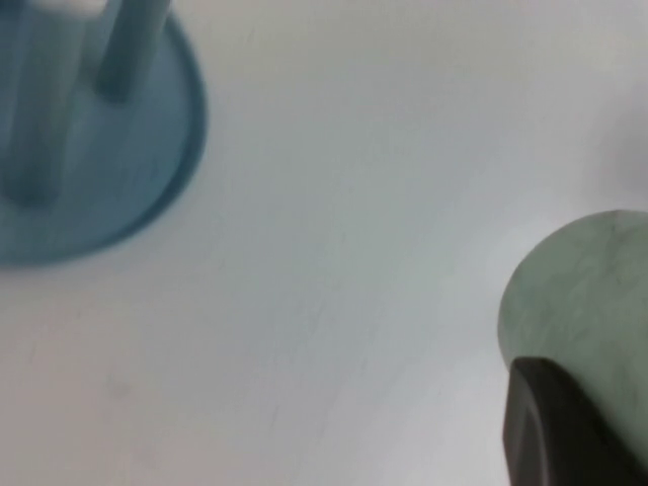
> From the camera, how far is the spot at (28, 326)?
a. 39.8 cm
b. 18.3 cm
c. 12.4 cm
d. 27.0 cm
d
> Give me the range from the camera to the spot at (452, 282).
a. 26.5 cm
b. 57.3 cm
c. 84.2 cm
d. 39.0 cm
d
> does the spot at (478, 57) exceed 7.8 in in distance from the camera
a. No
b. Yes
b
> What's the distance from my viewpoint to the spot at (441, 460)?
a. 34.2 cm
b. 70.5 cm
a
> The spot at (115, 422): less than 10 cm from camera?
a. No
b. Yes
a
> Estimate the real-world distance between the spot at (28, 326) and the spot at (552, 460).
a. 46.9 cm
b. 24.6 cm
b
